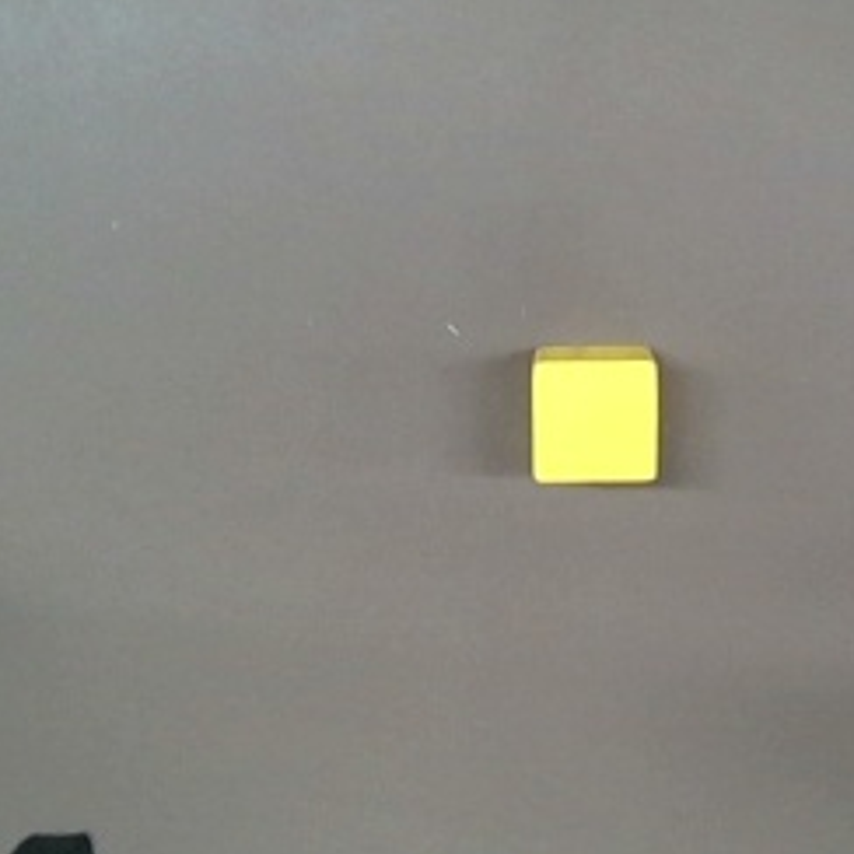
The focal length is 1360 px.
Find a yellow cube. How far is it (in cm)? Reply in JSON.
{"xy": [593, 390], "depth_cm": 53.9}
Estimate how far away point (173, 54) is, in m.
0.56
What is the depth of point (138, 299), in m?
0.58
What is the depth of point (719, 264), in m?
0.58
